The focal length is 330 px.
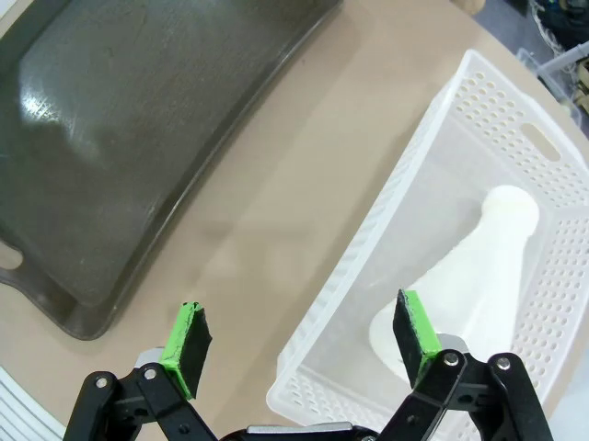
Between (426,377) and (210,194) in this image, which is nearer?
(426,377)

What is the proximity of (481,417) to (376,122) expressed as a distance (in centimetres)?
24.2

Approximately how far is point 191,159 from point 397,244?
17.6 cm

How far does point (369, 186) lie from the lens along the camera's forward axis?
0.266m

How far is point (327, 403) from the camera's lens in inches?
8.42

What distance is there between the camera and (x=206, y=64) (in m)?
0.250

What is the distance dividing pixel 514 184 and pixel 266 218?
0.252m

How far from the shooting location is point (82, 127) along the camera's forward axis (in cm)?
23.2

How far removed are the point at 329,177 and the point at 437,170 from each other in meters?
0.100

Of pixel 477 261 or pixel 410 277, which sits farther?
pixel 410 277

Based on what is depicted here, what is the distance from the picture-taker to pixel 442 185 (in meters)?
0.275

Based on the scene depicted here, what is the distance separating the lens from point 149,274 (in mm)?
238

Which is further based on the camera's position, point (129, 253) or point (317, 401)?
point (129, 253)

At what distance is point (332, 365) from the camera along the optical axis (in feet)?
0.818

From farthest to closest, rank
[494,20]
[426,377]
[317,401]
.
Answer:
1. [494,20]
2. [317,401]
3. [426,377]

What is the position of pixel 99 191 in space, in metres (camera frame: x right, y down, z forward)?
(-0.154, -0.028, 0.232)

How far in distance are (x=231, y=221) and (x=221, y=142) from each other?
62 mm

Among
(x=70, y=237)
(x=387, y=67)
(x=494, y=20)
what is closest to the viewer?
(x=70, y=237)

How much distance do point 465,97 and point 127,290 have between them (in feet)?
1.063

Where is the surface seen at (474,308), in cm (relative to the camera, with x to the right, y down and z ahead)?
(12.3, 5.6, 20.2)

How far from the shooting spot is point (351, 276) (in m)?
0.184

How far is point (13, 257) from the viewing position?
216 millimetres

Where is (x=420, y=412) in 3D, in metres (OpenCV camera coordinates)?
(0.030, 0.045, 0.069)
